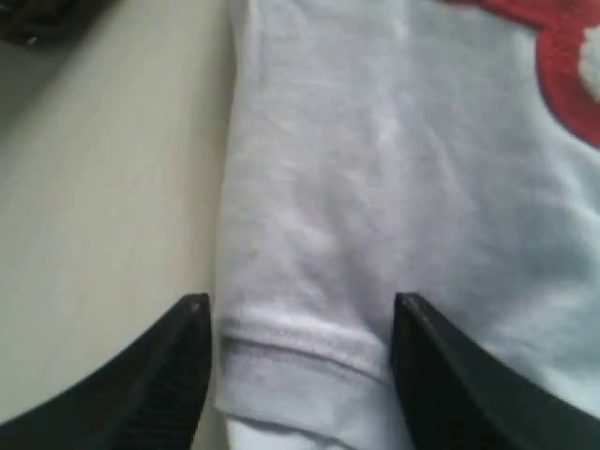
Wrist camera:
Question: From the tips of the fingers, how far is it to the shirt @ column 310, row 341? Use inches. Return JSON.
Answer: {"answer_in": 0.2}

